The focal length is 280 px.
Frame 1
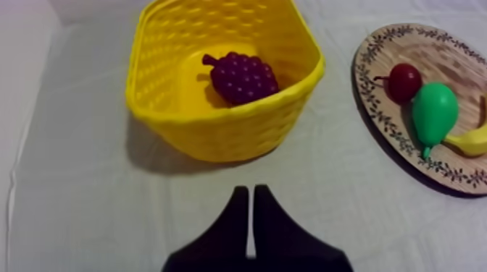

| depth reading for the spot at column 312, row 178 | 30.7 centimetres |
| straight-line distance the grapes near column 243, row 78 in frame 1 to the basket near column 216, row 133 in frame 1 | 10.6 centimetres |
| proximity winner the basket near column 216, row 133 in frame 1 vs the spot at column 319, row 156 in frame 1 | the basket near column 216, row 133 in frame 1 |
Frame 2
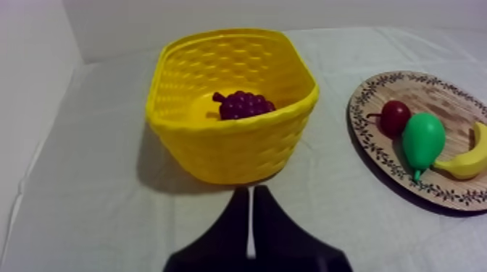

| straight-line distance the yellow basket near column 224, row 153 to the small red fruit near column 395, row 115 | 25.6 centimetres |
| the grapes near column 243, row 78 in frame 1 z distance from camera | 32.7 centimetres |
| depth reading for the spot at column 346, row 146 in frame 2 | 38.2 centimetres |
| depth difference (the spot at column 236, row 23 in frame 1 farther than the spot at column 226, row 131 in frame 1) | 15.5 centimetres |
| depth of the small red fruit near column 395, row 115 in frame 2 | 36.4 centimetres |
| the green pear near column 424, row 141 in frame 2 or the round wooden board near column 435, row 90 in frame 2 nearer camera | the green pear |
